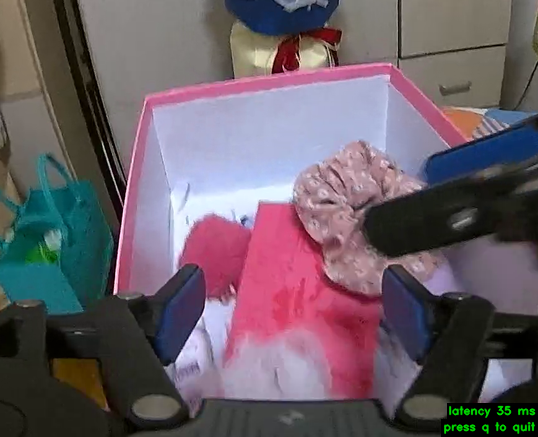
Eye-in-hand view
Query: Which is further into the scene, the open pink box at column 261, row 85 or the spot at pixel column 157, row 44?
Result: The spot at pixel column 157, row 44
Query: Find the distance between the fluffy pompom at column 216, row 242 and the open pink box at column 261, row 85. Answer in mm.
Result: 129 millimetres
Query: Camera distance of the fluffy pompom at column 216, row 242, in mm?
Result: 313 millimetres
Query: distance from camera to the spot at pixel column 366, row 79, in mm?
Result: 356 millimetres
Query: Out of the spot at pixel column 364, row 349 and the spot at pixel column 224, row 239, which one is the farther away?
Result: The spot at pixel column 224, row 239
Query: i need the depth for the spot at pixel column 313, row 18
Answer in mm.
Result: 706 millimetres
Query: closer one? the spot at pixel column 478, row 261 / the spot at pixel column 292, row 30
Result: The spot at pixel column 478, row 261
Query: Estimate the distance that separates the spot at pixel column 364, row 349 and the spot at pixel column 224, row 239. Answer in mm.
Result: 120 millimetres
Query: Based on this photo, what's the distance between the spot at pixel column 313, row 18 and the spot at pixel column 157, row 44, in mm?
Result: 368 millimetres
